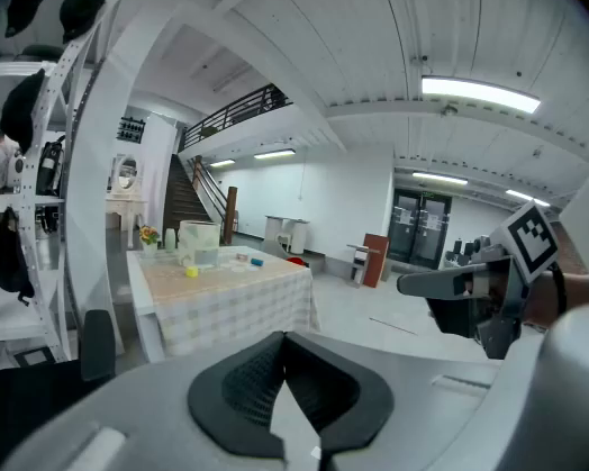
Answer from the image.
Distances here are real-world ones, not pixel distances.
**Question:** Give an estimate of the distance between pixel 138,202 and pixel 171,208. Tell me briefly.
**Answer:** Close to 0.56m.

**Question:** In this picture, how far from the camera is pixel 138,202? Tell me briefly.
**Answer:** Approximately 2.13m.

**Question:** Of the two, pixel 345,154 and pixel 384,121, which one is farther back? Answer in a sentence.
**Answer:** Pixel 345,154 is further away.

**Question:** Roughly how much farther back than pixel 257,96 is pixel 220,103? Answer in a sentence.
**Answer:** I'd say 0.76m.

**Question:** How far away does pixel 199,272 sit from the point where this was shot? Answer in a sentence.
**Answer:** I'd estimate 0.59m.

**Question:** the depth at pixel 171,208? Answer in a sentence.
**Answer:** That's 2.51m.

